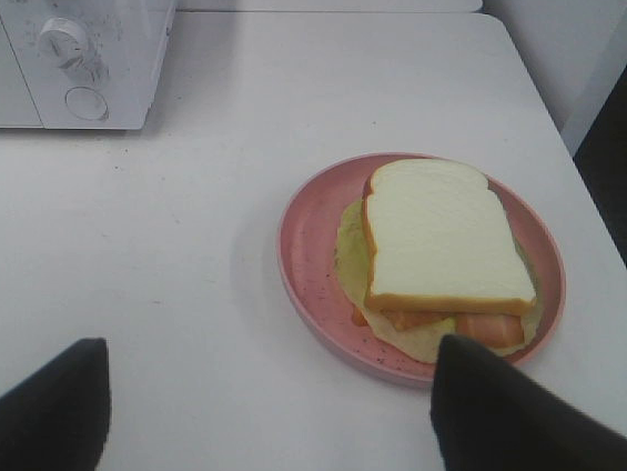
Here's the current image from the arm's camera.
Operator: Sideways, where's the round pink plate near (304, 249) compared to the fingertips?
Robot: right 3.2 centimeters
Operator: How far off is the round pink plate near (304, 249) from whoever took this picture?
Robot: 43.1 centimeters
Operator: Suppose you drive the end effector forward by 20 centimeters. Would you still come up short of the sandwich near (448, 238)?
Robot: yes
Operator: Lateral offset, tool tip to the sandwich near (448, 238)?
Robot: right 12.8 centimeters
